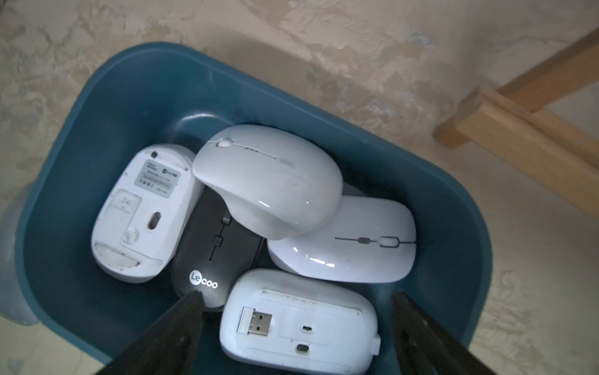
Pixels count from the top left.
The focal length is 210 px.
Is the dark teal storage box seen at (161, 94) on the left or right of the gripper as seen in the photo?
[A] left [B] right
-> A
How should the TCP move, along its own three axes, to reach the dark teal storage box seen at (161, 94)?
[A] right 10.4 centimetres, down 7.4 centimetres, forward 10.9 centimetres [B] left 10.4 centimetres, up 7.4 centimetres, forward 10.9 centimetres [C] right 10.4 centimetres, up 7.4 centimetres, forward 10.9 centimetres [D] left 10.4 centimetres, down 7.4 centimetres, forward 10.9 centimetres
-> B
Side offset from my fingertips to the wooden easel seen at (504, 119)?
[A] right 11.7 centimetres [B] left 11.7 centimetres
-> A
